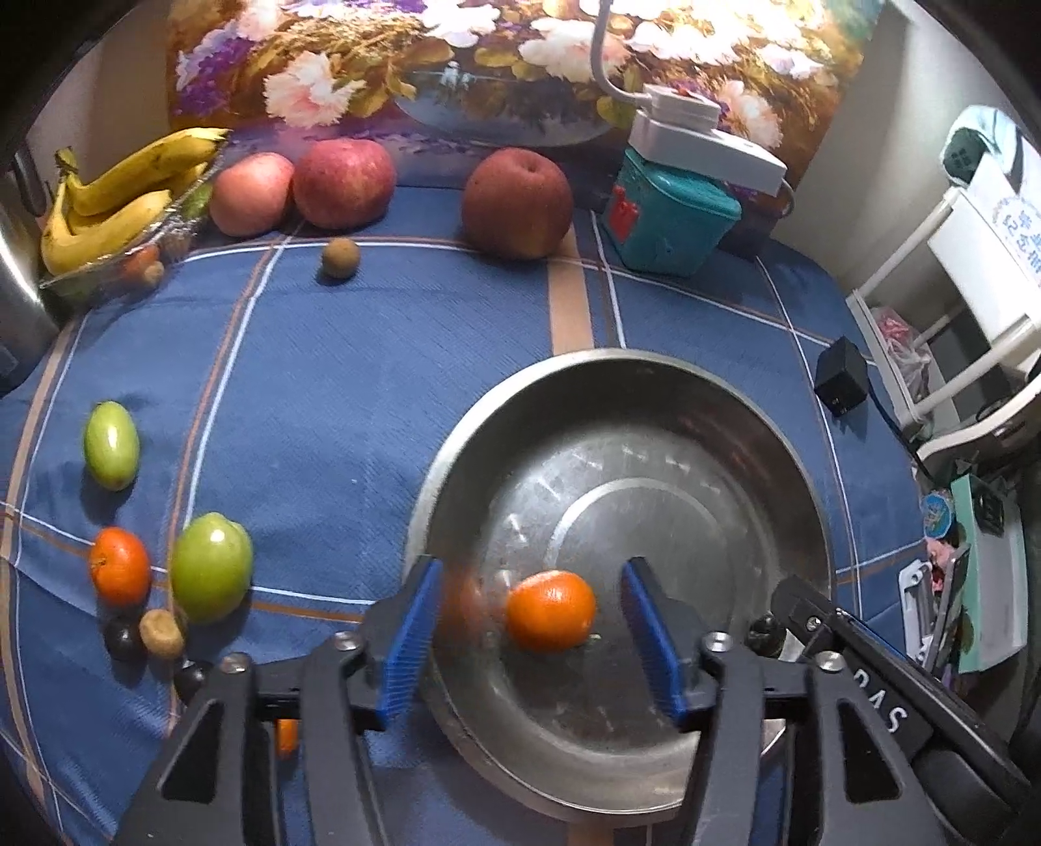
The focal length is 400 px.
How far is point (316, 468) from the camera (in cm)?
17.1
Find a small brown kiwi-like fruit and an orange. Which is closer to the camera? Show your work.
Small brown kiwi-like fruit: pixel (341, 256), depth ≈ 19.9 cm
Orange: pixel (551, 609), depth ≈ 14.4 cm
Comparison: 14.4 < 19.9
Answer: orange
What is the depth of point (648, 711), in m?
0.161
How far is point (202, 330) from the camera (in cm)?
18.1
